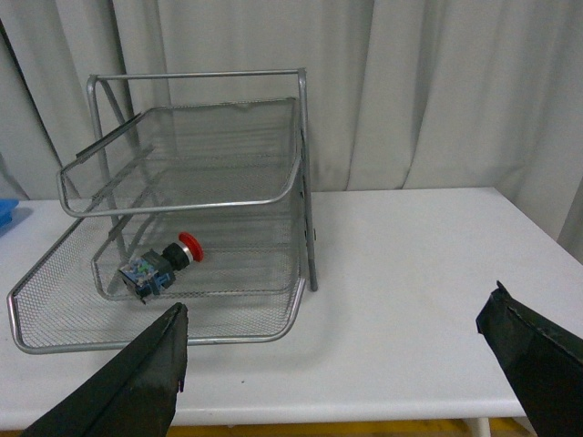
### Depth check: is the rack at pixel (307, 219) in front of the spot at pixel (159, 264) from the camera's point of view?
Nope

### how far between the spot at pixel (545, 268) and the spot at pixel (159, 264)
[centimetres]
Roughly 53.2 cm

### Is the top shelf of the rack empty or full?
The top shelf is empty.

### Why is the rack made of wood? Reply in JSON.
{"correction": "The rack isn't wooden; it looks like silver metal mesh."}

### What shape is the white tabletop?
The white tabletop is rectangular.

